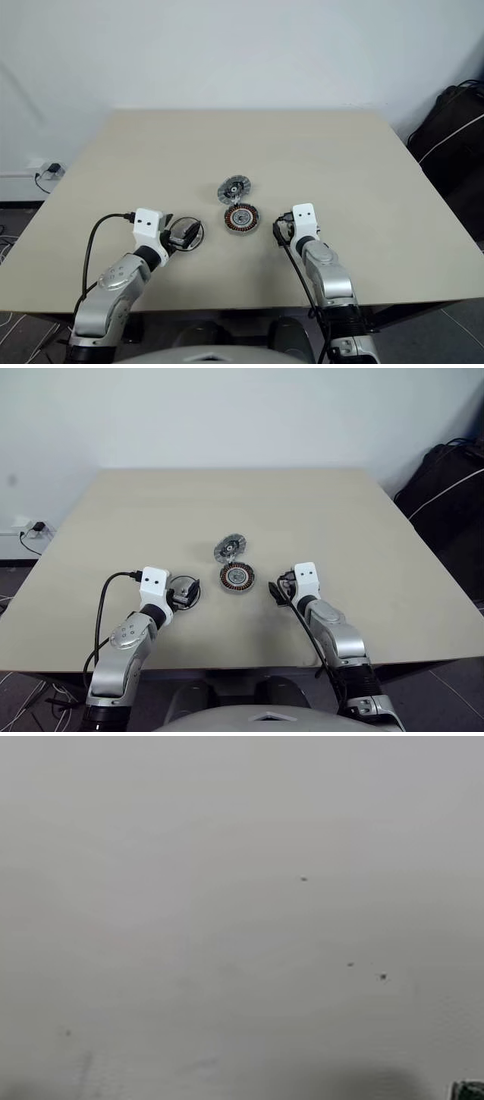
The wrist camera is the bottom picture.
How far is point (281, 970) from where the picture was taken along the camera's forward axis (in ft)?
0.40

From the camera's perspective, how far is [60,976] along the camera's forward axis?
0.392 ft

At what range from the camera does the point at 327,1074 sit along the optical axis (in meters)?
0.11

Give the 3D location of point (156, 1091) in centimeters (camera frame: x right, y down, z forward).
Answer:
(-1.3, 2.6, 10.8)

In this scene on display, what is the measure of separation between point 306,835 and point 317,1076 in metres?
0.05

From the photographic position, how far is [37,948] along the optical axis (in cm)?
12.2

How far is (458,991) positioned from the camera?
12.3 cm

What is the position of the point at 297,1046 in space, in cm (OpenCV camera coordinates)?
(0.9, 2.0, 11.5)

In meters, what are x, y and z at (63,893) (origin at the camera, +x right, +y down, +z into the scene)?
(-0.032, -0.005, 0.129)

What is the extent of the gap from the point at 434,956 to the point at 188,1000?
4.1 centimetres

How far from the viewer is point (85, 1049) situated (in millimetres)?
112

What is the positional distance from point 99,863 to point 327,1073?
56mm

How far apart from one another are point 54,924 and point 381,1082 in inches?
2.36

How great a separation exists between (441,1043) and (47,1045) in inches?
2.42

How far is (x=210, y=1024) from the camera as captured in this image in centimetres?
11.6

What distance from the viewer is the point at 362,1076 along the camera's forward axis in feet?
0.37

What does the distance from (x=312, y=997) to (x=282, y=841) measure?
0.107 ft

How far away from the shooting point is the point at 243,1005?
119mm
